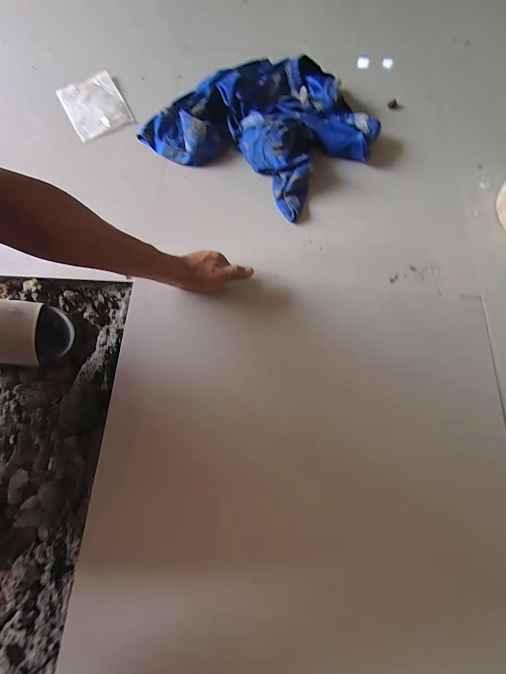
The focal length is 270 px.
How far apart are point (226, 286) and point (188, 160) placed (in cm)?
31.4

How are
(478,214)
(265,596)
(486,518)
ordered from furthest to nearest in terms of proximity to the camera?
(478,214) > (486,518) > (265,596)

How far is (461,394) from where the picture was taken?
508 mm

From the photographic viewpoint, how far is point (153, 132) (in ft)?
1.842

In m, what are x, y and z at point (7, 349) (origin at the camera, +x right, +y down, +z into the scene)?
(-0.398, 0.021, 0.446)

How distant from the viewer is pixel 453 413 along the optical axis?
1.699ft

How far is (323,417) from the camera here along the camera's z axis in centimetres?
51.2

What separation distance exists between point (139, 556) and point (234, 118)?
796 mm

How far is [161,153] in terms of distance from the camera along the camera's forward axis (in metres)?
0.565

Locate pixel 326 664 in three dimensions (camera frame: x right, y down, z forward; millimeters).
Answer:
(94, 420, 351)

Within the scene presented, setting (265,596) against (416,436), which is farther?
(416,436)

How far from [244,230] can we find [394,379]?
1.414 ft

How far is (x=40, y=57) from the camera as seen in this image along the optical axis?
0.856m

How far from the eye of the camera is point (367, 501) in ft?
1.638

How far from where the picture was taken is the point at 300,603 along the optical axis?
1.250ft

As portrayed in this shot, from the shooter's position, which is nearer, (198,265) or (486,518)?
(198,265)

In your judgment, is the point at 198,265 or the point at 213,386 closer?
the point at 198,265

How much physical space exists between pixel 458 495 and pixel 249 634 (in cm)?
41.9

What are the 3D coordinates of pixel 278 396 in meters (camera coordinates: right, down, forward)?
(0.046, 0.110, 0.506)

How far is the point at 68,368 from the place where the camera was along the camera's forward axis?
0.480 m

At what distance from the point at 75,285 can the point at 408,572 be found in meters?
0.761

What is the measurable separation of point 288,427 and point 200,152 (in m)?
0.566

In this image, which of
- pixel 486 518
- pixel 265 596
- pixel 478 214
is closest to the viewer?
pixel 265 596
